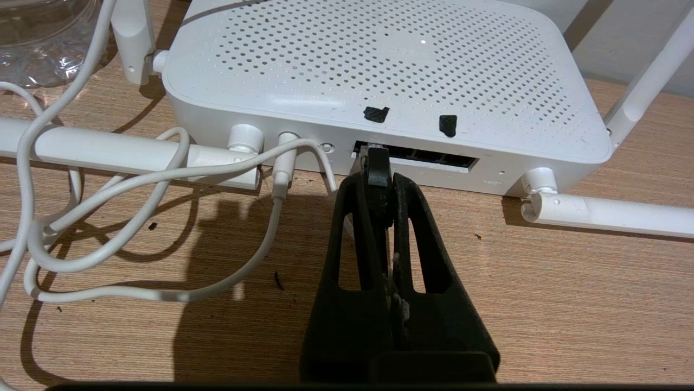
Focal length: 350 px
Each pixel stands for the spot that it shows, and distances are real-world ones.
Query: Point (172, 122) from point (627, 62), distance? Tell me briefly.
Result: Around 0.30m, point to point.
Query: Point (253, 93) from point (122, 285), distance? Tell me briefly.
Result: Around 0.09m, point to point.
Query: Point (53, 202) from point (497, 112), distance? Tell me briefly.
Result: Around 0.20m, point to point.
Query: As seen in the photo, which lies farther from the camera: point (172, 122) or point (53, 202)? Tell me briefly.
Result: point (172, 122)
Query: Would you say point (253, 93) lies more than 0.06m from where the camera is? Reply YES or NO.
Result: YES
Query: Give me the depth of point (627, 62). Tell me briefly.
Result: About 0.25m from the camera.
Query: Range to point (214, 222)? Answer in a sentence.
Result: The camera is 0.15m from point (214, 222).
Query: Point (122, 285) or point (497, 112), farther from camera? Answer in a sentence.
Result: Point (497, 112) is deeper.
